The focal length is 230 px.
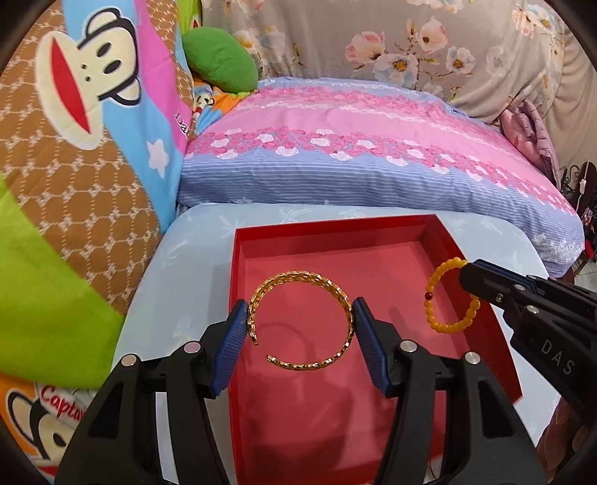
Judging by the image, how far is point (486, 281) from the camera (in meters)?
0.101

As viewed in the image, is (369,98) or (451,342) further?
(369,98)

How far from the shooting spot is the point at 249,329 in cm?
11.3

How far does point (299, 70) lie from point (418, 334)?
1.080 m

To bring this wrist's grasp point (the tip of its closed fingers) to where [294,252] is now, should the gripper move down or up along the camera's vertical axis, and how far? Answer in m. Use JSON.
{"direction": "up", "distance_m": 0.023}

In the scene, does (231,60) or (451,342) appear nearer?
(451,342)

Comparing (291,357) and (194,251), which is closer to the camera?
(291,357)

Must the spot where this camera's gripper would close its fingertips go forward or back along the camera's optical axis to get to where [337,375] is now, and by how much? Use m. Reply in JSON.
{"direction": "forward", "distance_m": 0.046}

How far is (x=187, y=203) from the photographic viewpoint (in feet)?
1.279

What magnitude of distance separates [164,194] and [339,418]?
1.155 ft

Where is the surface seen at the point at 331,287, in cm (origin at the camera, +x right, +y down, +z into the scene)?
(1.9, 2.6, 12.8)

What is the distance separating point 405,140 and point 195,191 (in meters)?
0.450

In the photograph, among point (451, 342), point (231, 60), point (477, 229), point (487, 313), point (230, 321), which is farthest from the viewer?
point (231, 60)

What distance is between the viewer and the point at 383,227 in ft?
0.827

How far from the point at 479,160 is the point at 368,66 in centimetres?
69.2

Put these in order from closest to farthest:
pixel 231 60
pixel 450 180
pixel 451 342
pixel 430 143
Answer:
pixel 451 342 < pixel 450 180 < pixel 430 143 < pixel 231 60

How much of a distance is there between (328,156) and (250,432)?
0.381 meters

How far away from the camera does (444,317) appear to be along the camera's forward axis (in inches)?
8.10

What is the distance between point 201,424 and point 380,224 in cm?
24.8

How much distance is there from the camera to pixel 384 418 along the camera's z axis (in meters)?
0.145

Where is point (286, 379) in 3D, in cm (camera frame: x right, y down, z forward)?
(-1.1, 11.9, 17.4)

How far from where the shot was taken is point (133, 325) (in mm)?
197

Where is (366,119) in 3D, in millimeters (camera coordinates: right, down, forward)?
(176, -318, 515)

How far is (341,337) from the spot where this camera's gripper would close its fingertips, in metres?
0.098

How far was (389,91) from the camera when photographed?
0.772 metres

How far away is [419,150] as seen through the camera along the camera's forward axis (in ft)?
1.339

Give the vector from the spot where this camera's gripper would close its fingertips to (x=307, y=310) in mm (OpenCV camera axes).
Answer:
(9, 33, 90)
